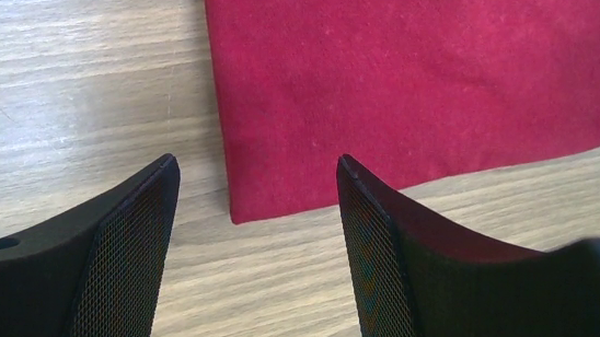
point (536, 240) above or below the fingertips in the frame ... below
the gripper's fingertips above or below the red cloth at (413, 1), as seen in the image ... below
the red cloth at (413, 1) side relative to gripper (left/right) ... right
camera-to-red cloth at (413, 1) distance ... 19.0 cm
